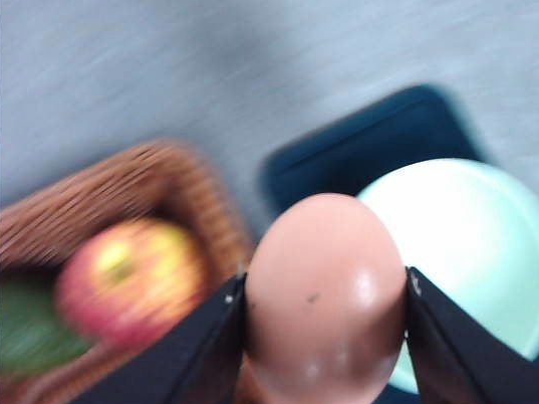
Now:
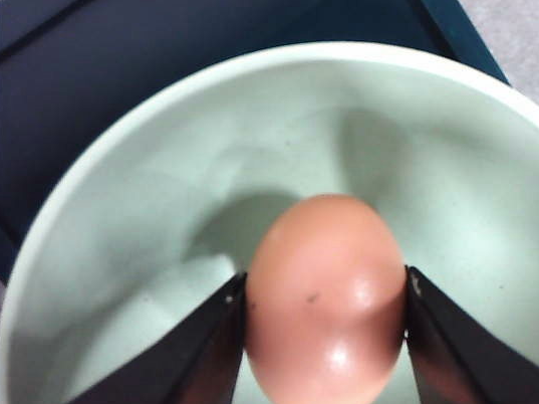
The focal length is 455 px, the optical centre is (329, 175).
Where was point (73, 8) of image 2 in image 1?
[329, 150]
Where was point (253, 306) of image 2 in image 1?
moved
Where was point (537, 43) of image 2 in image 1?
[510, 179]
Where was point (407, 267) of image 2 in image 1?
on the gripper
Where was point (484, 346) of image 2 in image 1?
on the gripper
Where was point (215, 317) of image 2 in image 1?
on the gripper
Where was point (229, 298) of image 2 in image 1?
on the gripper
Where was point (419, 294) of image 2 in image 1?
on the gripper
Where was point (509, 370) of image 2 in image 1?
on the gripper
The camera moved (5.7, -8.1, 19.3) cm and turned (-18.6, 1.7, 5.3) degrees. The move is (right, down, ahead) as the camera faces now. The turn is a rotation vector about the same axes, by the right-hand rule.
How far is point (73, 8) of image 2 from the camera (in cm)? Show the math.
Same point in image 1: (329, 150)
Lens distortion: small
Corrected for the turn = (329, 150) rotated by (18.6, -1.7, -5.3) degrees = (305, -6)
Shift in x = 305 − 73 = 232 px
Pixels from centre = 305 − 329 = -24 px
Depth = (focal length × move right − pixels from centre × move ahead) / shift = (455 × 5.7 − (-24) × 19.3) / 232 = (2593.5 − (-463.2)) / 232 = 3056.7 / 232 = 13.2 cm
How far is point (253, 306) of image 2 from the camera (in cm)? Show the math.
Same point in image 1: it moved, so can't triangulate
Depth by eye ≈ 10.9 cm
